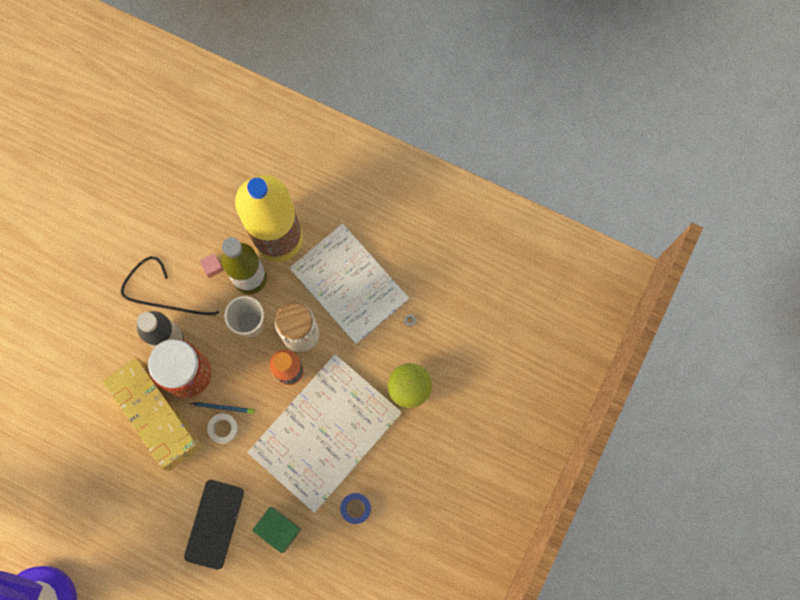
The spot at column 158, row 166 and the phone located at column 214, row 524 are two feet apart.
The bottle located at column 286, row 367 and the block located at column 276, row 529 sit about one foot from each other.
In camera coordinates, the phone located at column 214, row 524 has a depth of six feet.
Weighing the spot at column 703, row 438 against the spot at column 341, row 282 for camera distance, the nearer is the spot at column 341, row 282.
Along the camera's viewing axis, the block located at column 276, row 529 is six feet out.
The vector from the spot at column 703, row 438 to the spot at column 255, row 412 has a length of five feet.
